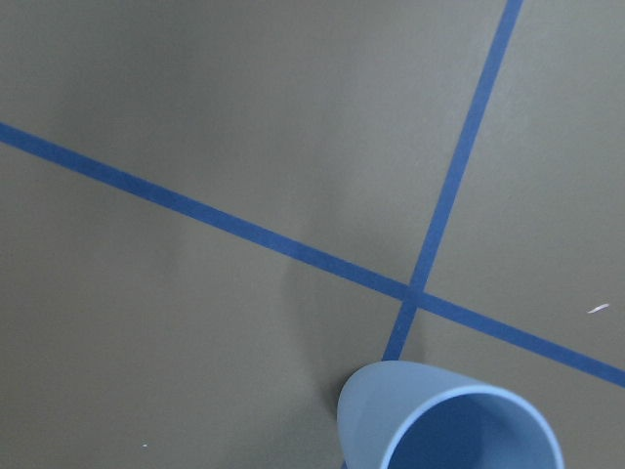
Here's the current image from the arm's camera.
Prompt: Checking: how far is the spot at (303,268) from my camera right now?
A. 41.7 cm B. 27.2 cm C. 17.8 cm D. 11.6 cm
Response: B

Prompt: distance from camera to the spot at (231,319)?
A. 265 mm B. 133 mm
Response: A

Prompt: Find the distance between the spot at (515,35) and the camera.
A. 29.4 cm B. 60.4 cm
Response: A

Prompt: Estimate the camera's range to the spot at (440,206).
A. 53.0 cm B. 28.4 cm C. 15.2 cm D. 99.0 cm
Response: B

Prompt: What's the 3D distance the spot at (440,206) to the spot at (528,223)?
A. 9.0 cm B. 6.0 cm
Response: B

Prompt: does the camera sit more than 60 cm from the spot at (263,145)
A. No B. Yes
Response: A

